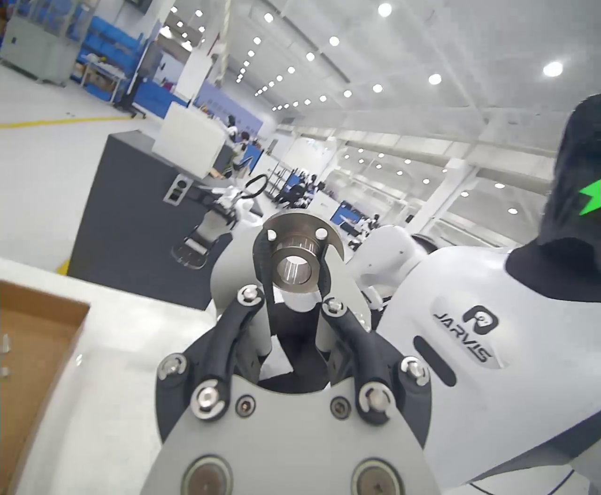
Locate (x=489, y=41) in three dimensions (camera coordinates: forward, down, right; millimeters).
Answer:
(2388, -2547, 2383)

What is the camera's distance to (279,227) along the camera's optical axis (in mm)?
129

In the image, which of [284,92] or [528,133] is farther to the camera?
[284,92]

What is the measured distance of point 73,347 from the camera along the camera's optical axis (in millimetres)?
384

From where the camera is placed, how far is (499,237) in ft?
13.283

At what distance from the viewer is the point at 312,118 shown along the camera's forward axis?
6858 millimetres

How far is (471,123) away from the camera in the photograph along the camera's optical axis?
393.8 cm

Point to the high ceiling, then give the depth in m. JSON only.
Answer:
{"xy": [470, 57], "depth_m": 2.763}

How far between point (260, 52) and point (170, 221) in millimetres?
7193

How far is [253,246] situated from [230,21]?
794.5 centimetres

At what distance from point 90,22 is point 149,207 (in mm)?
6041

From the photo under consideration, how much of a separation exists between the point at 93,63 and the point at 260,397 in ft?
23.116

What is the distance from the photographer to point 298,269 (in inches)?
5.48

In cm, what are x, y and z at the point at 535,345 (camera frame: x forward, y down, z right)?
(21.3, 9.9, 25.3)

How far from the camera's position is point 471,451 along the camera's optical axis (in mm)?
230

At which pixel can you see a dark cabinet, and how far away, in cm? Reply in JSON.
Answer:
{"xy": [132, 226], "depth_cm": 104.5}

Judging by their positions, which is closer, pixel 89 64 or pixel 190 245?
pixel 190 245

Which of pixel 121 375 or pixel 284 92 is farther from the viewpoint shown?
pixel 284 92

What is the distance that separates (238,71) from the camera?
624.6 cm
